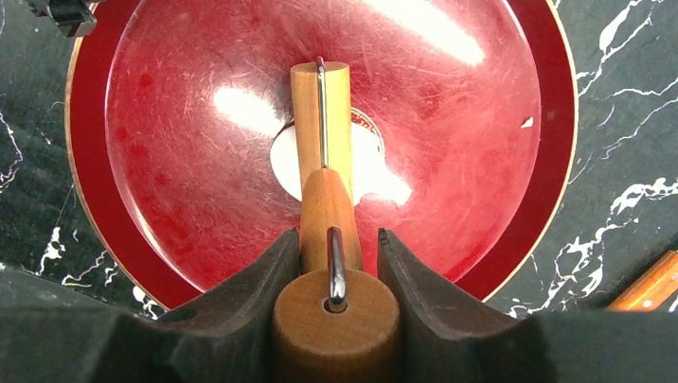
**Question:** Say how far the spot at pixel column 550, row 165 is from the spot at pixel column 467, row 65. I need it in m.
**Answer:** ~0.087 m.

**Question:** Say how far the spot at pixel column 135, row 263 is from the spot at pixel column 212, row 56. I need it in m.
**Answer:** ~0.143 m.

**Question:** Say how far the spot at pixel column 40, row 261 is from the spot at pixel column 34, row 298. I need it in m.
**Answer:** ~0.035 m.

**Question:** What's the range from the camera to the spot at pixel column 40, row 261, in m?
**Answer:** ~0.288 m.

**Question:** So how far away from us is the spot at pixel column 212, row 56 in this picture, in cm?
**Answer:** ~23.9 cm.

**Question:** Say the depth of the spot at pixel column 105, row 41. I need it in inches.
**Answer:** ~8.8 in.

